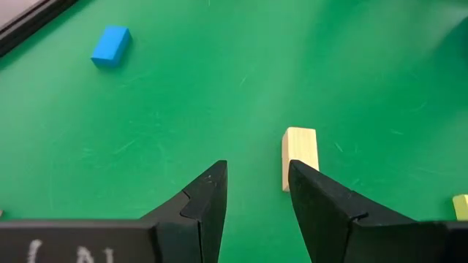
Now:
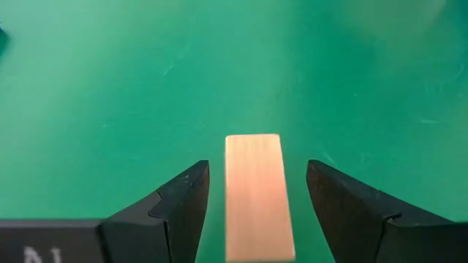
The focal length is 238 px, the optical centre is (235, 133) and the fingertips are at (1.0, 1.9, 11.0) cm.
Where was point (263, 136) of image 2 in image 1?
[307, 130]
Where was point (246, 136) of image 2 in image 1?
[298, 128]
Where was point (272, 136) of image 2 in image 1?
[311, 130]
